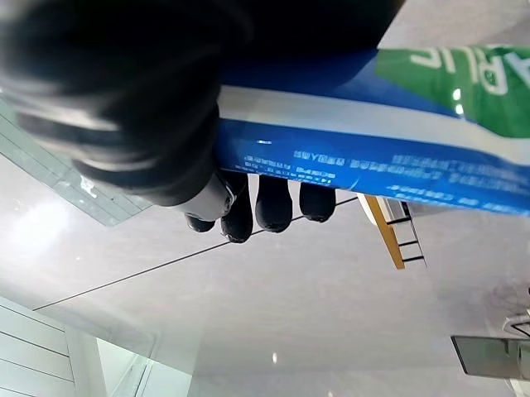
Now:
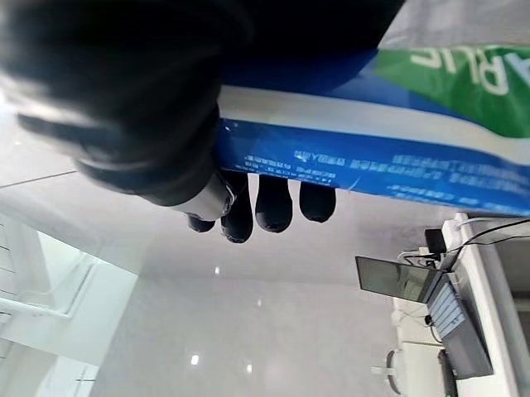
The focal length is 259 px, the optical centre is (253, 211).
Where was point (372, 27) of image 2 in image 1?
on the gripper
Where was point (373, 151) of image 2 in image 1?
on the gripper
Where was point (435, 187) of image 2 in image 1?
on the gripper
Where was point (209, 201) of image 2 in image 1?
on the gripper
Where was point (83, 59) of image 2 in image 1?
on the gripper
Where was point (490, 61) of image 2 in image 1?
on the gripper
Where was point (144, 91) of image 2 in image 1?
on the gripper
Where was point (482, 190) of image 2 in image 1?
on the gripper
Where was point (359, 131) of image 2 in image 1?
on the gripper
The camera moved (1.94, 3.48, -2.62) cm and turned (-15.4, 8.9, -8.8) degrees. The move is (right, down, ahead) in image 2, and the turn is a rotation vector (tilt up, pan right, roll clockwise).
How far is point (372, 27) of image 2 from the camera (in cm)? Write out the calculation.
Match in image 1: it moves with the camera, so can't triangulate
Depth ≈ 6.3 cm
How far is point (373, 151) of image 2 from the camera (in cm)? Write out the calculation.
Match in image 1: it moves with the camera, so can't triangulate
Depth ≈ 7.3 cm
